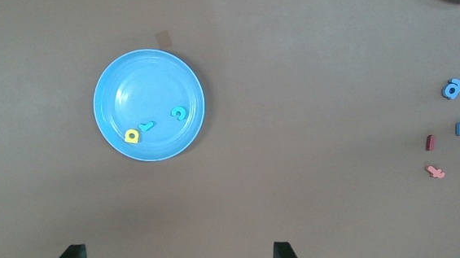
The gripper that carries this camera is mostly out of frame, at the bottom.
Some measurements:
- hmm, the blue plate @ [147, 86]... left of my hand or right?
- left
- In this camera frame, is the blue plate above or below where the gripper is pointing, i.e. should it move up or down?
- up
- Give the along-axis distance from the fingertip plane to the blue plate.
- about 41.6 cm
